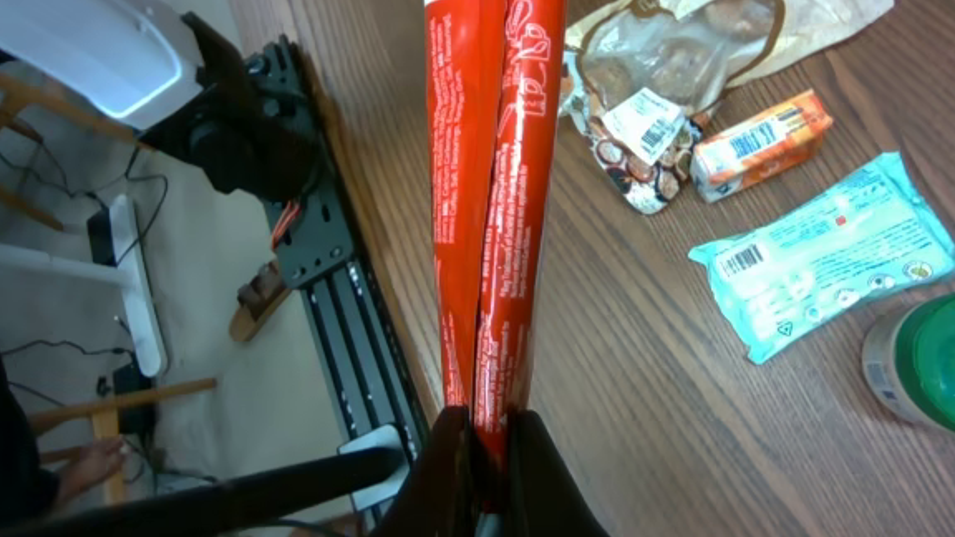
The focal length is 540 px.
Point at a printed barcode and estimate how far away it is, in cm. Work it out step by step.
Location: (756, 140)
Endpoints: (732, 150), (773, 130)
Size in the image = √((773 - 732)² + (150 - 130)²) = 46 px
True size ≈ 2.5 cm
Depth = focal length × true size / size in the image = 540 × 2.5 / 46 = 29.3 cm
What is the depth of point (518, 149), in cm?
8.6
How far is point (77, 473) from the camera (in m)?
1.234
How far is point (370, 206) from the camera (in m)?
0.465
